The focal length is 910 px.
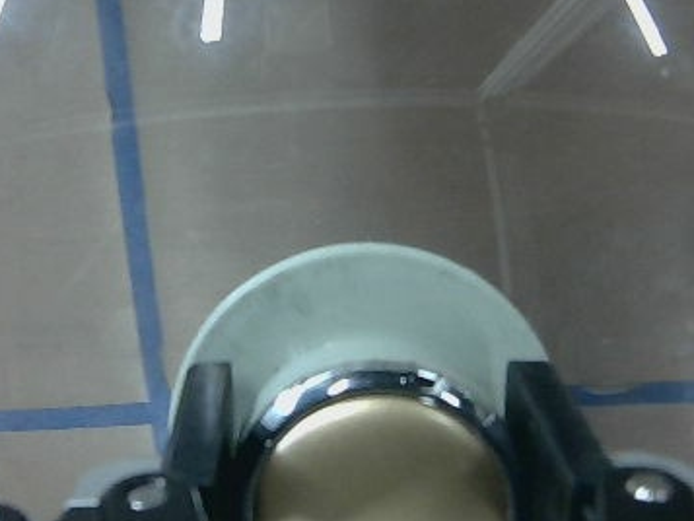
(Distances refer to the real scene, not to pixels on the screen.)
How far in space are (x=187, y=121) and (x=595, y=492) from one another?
0.260 metres

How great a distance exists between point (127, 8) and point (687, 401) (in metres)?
0.269

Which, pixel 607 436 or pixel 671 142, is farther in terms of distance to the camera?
pixel 607 436

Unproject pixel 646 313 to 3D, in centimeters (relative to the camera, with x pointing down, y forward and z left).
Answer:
(2.1, 37.0, -11.9)

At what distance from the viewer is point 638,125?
34.4 centimetres

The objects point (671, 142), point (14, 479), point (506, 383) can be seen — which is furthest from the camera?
point (14, 479)

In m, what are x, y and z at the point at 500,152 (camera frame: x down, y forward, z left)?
(-0.042, 0.353, -0.059)

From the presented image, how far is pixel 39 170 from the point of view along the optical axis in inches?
13.36

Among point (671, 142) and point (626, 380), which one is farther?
point (626, 380)

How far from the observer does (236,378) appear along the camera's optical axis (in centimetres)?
15.2

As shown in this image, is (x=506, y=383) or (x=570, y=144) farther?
(x=570, y=144)

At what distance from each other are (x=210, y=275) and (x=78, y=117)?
8.2 centimetres

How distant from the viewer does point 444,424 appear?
0.131m

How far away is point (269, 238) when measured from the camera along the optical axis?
0.362 metres

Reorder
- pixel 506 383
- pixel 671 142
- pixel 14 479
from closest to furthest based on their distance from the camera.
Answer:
pixel 506 383, pixel 671 142, pixel 14 479

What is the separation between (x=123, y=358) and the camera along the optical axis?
374mm

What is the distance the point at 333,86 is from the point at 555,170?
0.302 feet

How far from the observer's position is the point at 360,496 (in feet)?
0.437

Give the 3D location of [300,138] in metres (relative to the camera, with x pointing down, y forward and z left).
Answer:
(-0.047, 0.349, 0.018)

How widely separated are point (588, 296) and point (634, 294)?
18 millimetres

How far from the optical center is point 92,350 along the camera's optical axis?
37.0 centimetres

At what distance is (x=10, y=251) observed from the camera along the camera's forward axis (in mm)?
349
